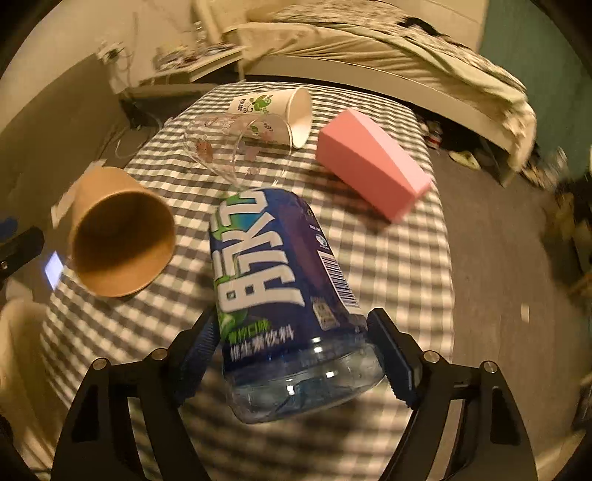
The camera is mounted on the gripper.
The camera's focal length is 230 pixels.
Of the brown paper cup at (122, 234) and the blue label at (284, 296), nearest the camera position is the blue label.
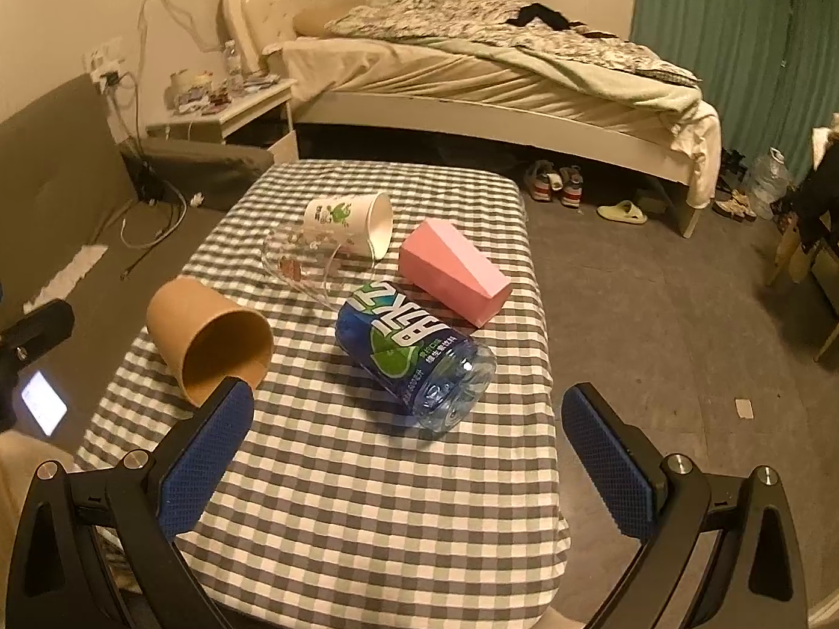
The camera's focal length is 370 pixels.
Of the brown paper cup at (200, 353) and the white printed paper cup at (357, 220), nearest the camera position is the brown paper cup.
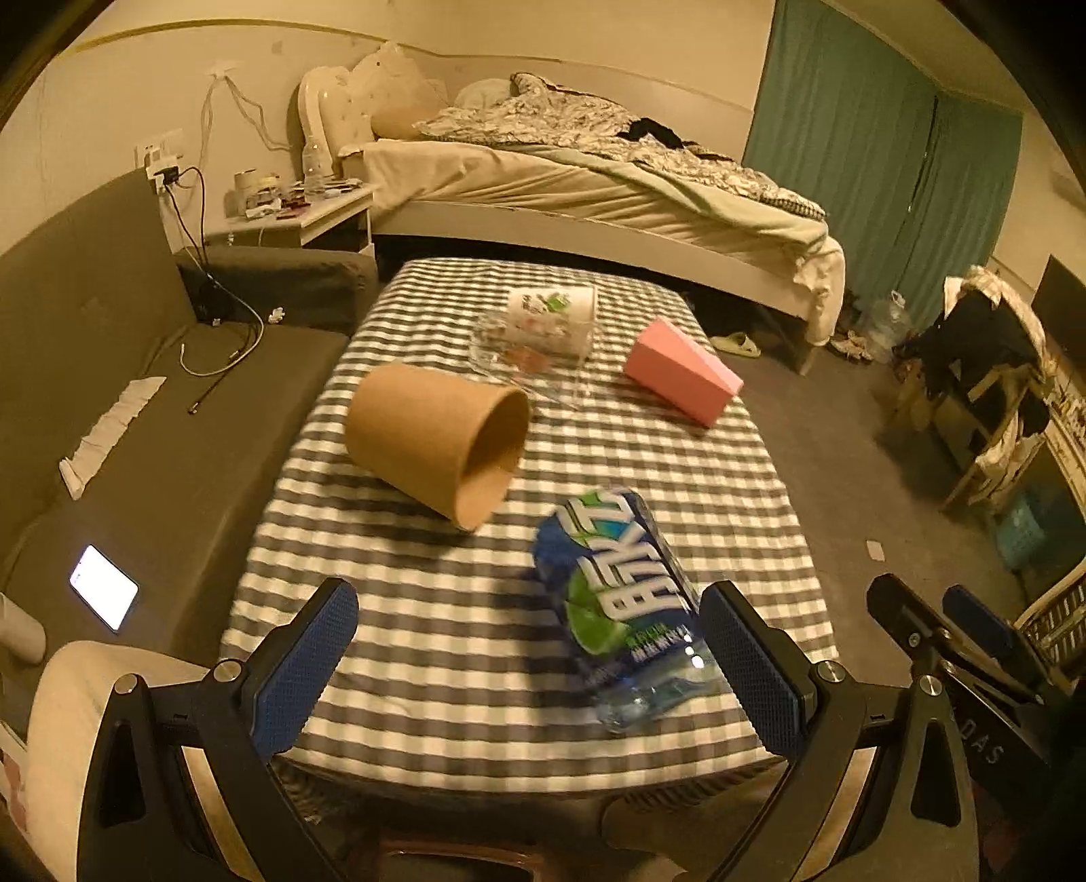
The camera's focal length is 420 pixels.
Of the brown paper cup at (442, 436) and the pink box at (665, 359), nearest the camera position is the brown paper cup.
